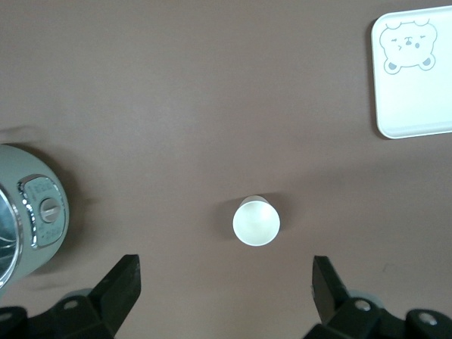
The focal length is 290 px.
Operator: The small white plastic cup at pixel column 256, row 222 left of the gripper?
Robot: no
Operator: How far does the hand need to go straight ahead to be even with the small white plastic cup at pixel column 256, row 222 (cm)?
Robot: Roughly 32.3 centimetres.
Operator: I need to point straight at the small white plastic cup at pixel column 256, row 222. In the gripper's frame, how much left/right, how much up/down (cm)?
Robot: Right: 2.9 centimetres; down: 6.9 centimetres.
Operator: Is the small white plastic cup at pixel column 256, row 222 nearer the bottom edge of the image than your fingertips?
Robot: No.
